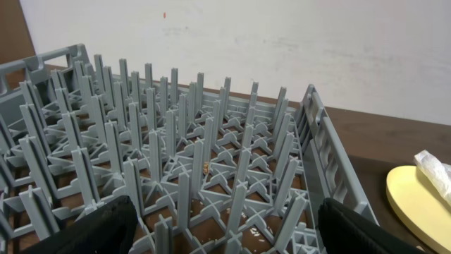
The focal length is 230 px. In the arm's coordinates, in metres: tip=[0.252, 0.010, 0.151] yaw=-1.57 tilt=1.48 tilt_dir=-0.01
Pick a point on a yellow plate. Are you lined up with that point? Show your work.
Yellow plate: pixel (421, 209)
Where the gripper would land if lowered vertically: below the image
Offset right in the image ~ 0.310 m
Offset up in the image ~ 0.158 m
Image right, in the arm's axes = (cos(yaw), sin(yaw)) = (cos(-1.57), sin(-1.57)) = (0.001, -1.000)
Image up, in the arm's axes = (-sin(yaw), cos(yaw)) = (1.000, 0.001)
Move = offset right * image right + offset up * image up = 0.310 * (0.001, -1.000) + 0.158 * (1.000, 0.001) = (0.158, -0.310) m
Goal = tip + move = (0.252, 0.010) + (0.158, -0.310) = (0.410, -0.300) m
Distance to move = sqrt(0.158**2 + (-0.310)**2) = 0.348 m
Lined up (within 0.02 m)? 0.348 >= 0.02, so no
